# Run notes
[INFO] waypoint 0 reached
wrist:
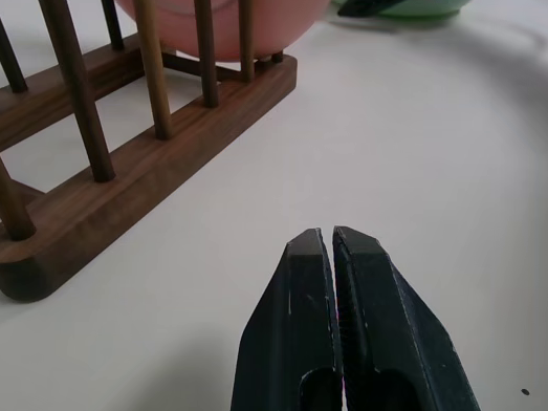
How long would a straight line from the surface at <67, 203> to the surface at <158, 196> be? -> It comes to 4.2 centimeters.
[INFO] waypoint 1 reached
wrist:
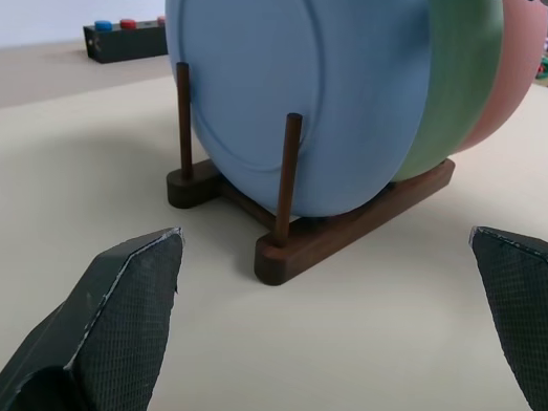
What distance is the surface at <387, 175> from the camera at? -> Somewhere near 21.3 centimeters.
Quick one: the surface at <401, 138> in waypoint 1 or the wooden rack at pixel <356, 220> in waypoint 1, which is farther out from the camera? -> It would be the wooden rack at pixel <356, 220> in waypoint 1.
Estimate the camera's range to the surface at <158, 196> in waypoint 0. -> It's roughly 20.3 centimeters from the lens.
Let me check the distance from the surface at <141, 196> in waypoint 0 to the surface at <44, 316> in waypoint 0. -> Approximately 6.6 centimeters.
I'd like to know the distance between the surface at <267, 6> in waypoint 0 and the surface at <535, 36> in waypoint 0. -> Estimated: 32.2 centimeters.
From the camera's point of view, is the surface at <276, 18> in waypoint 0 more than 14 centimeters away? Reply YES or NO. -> YES.
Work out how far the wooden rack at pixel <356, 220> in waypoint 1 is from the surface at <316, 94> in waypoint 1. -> ~11.0 centimeters
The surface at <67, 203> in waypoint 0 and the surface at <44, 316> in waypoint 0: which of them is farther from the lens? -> The surface at <67, 203> in waypoint 0 is farther.
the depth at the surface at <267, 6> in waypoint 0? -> Approximately 23.8 centimeters.
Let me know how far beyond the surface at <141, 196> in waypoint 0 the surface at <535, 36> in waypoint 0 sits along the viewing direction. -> Around 21.0 centimeters deeper.
